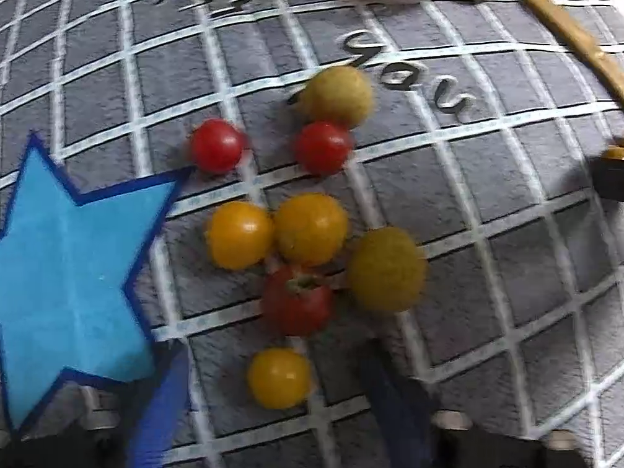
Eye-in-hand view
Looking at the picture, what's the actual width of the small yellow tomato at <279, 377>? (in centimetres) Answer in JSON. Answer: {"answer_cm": 2.0}
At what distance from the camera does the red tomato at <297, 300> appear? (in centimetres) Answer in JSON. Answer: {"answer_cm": 10.8}
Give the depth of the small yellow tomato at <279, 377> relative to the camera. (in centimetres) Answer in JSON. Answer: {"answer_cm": 10.8}
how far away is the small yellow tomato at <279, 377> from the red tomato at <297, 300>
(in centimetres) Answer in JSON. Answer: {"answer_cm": 2.4}
